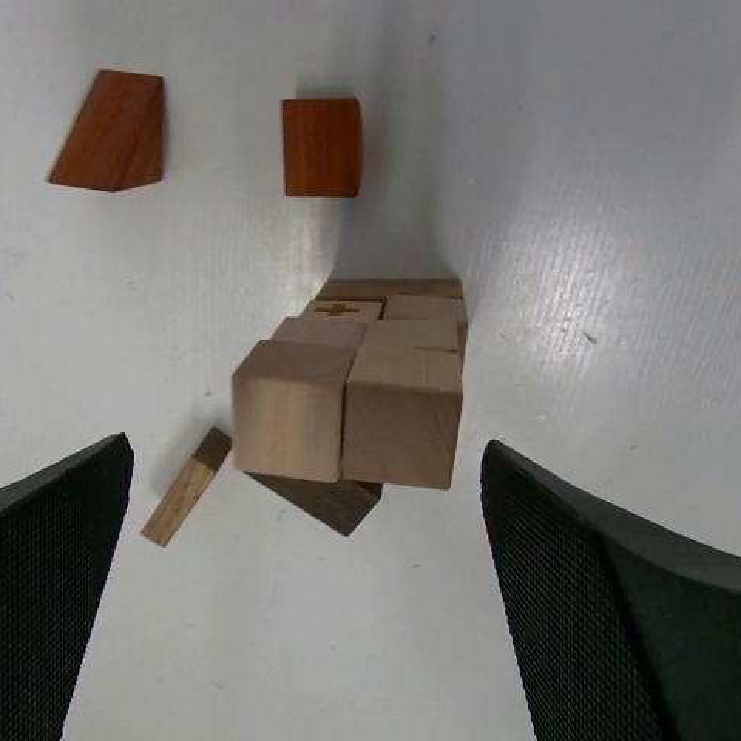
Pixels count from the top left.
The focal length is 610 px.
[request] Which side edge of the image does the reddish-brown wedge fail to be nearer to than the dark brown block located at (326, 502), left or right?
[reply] right
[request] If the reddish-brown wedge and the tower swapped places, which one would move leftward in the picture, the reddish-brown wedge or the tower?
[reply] the tower
